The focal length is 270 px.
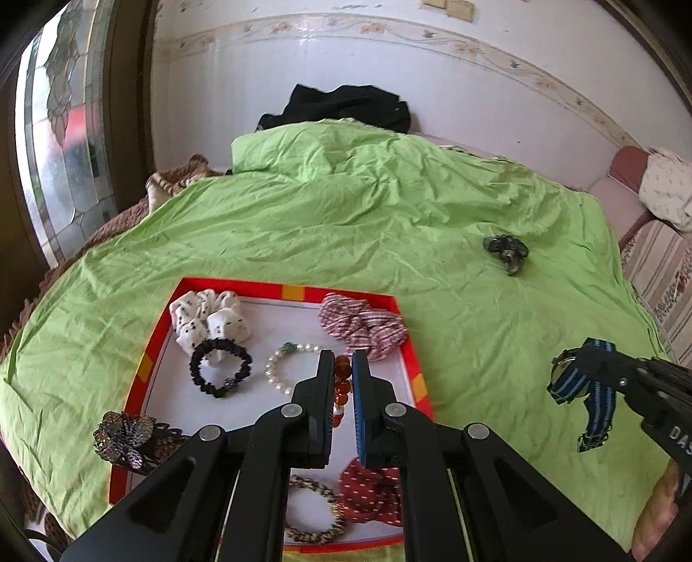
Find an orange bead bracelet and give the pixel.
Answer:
[342, 389]

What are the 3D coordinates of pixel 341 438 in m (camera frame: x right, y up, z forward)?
(-0.003, -0.126, 0.202)

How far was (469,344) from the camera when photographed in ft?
1.021

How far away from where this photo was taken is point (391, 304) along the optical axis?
32.5 cm

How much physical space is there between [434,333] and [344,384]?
0.234m

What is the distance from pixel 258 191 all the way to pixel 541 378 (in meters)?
0.575

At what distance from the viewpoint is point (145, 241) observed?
36.0 centimetres

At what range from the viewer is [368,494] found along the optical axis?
14.7cm

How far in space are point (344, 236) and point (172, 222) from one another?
0.326 metres

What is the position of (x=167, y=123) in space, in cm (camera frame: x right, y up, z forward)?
(-72.3, 67.8, 75.1)

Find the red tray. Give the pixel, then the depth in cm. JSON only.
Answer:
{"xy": [149, 359], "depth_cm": 19.9}

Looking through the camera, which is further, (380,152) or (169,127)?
(169,127)

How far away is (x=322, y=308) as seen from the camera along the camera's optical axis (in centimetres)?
28.3

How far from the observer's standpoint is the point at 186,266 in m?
0.327

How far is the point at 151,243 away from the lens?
1.195ft

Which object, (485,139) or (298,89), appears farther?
(485,139)

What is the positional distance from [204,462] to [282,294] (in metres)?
0.260

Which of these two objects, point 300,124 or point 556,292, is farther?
point 300,124

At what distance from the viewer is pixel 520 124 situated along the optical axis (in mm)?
621
